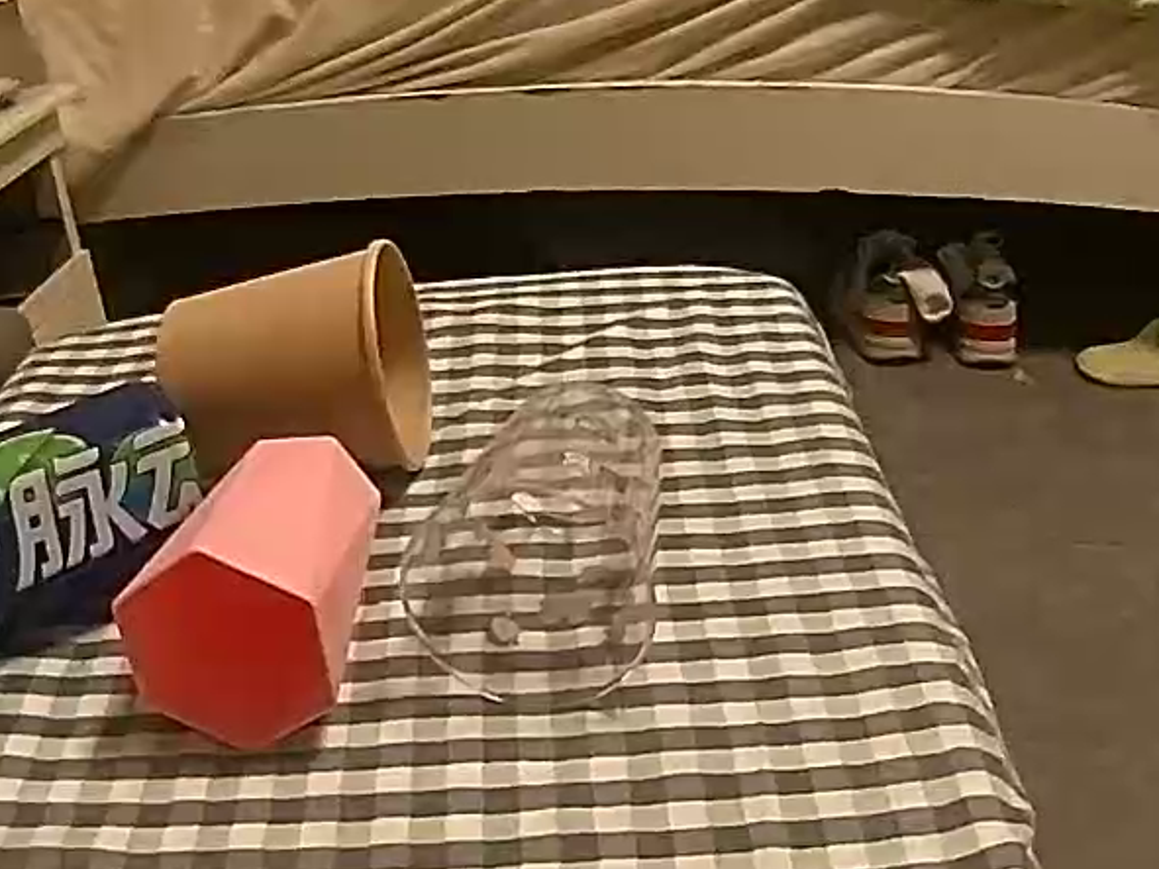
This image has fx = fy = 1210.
Hey, how would you shift the blue bottle located at (38, 522) so it ends up where the brown paper cup located at (302, 356) is? Use the camera's left/right, up/down and forward/back. (in m) Count left and up and forward as positive. Answer in JSON.
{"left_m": -0.081, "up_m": 0.060, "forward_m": 0.041}
Quick one: in the image, is the red-and-pink faceted cup located at (244, 591) right of the blue bottle or left of it? Answer in JSON.
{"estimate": "right"}
Where is the red-and-pink faceted cup located at (244, 591) vertically in the frame compared to the brown paper cup located at (302, 356), up or down? Answer in JSON.
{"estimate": "down"}
Is the gripper opening of 0.093 m too narrow to fit around the red-and-pink faceted cup located at (244, 591)? Answer in JSON.
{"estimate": false}
